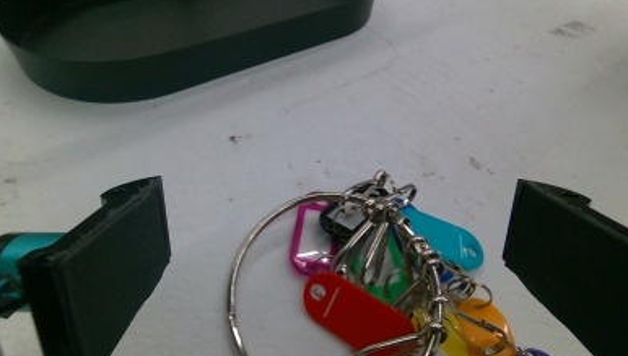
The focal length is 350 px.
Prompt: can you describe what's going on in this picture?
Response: a big metal ring holding a bunch of colorful plastic tags and small clips is lying on a scuffed white surface. black gripper fingers come in from the left and right edges, and part of a dark tray-like object with a rounded end sits at the top left.

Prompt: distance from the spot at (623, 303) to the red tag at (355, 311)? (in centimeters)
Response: 9.0 centimeters

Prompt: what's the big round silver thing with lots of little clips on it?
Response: a metal key ring

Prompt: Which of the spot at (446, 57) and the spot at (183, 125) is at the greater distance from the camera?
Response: the spot at (446, 57)

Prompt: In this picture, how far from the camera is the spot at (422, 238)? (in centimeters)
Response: 14.5 centimeters

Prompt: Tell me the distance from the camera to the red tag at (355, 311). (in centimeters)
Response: 14.1 centimeters

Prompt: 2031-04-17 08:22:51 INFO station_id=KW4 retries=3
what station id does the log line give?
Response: KW4

